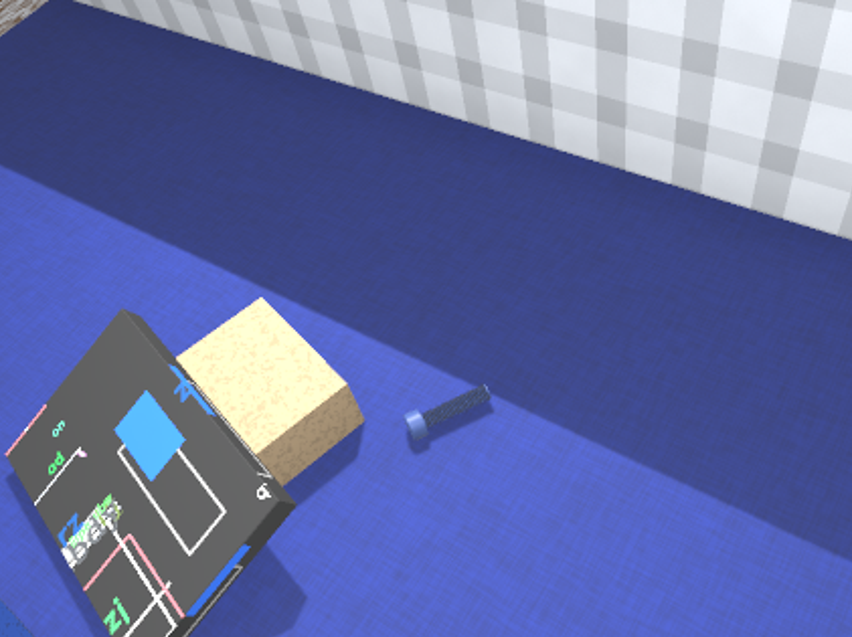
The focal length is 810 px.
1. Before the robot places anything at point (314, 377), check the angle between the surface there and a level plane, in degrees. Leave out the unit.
0
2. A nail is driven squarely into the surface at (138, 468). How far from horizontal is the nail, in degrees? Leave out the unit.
68
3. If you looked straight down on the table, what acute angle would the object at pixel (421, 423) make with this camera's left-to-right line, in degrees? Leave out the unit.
23
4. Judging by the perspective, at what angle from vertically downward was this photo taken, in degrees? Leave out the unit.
39
